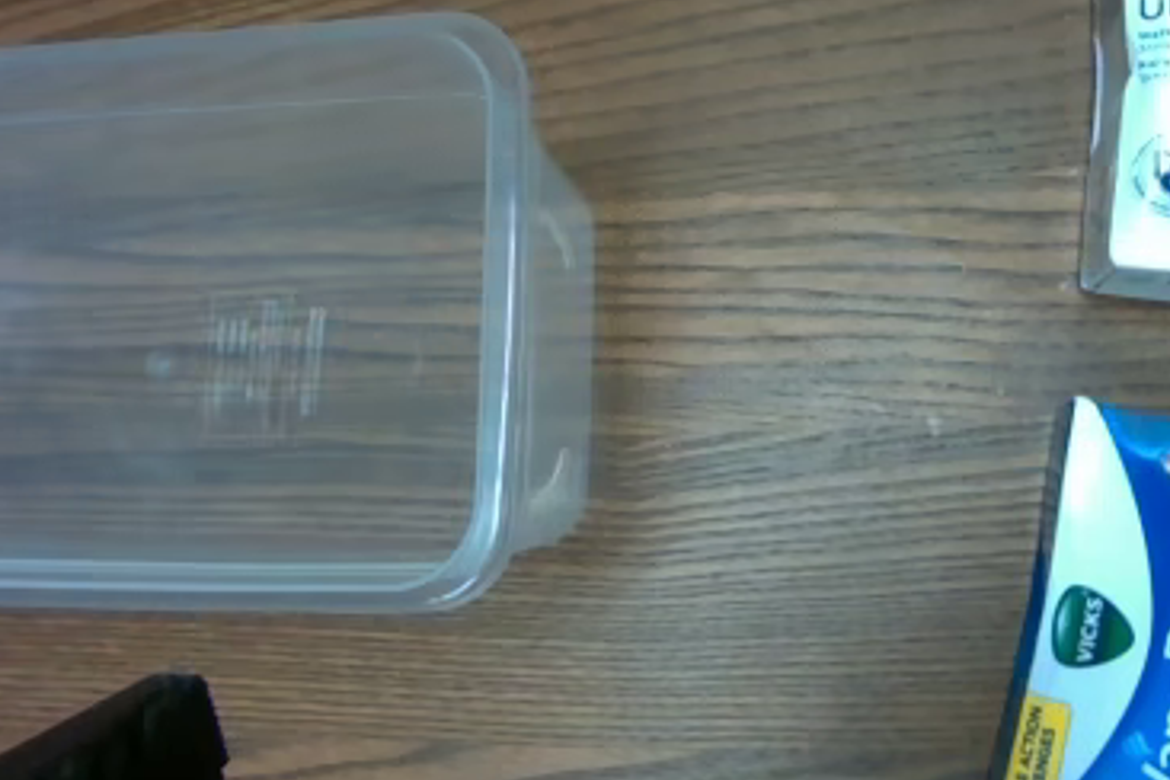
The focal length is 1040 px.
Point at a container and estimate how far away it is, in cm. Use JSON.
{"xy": [142, 292], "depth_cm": 35.2}
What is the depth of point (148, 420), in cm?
34.4
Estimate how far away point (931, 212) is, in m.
0.306
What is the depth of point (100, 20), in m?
0.372
